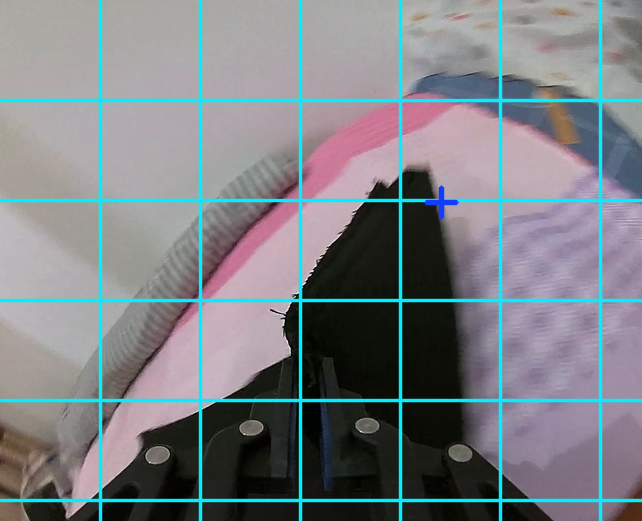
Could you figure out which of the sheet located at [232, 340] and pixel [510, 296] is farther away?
the sheet located at [232, 340]
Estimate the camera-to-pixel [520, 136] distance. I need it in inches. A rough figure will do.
11 inches
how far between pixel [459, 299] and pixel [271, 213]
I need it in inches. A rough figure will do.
13 inches
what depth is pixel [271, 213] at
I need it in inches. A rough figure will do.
19 inches
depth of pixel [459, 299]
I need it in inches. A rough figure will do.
8 inches
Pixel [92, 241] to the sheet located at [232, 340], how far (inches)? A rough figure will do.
17 inches
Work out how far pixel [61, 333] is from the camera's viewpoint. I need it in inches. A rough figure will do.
22 inches
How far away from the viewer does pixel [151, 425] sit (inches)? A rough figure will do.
15 inches
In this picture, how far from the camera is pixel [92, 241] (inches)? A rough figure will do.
20 inches
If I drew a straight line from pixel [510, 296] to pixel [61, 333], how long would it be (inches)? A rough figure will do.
36 inches
